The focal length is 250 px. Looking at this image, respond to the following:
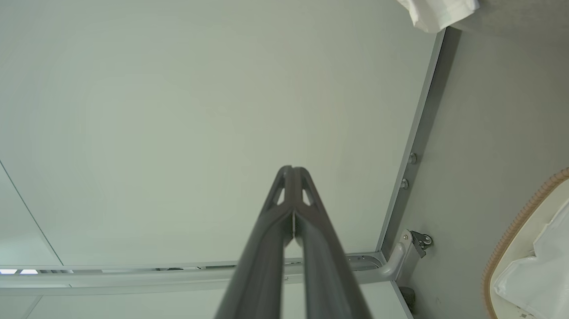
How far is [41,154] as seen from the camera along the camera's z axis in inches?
24.99

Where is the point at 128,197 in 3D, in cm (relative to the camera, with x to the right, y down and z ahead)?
(-47.1, 11.6, 73.3)

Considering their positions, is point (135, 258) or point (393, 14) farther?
point (135, 258)

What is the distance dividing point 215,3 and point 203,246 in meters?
0.748

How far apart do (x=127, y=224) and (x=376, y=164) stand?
0.817 metres

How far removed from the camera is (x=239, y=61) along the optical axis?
0.578m

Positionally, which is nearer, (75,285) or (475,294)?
(475,294)

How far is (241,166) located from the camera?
719 millimetres

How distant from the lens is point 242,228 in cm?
83.2

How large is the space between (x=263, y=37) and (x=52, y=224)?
2.878 ft

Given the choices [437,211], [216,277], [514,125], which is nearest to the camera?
[514,125]

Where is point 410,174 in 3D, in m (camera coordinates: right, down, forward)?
(0.432, 0.053, 0.835)

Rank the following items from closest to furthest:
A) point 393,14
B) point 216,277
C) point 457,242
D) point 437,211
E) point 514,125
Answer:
point 514,125 → point 393,14 → point 457,242 → point 437,211 → point 216,277

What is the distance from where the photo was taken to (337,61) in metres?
0.590

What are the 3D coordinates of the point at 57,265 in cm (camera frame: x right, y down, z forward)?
(-78.1, 36.8, 81.0)

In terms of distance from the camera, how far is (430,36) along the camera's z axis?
1.864ft

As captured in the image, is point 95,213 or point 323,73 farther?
point 95,213

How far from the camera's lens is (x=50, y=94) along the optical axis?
56.4 cm

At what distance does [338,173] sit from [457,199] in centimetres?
31.5

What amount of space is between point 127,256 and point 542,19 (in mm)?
1125

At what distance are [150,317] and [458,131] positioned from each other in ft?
3.262

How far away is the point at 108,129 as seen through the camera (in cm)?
62.3

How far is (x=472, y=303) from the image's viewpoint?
1.894 ft
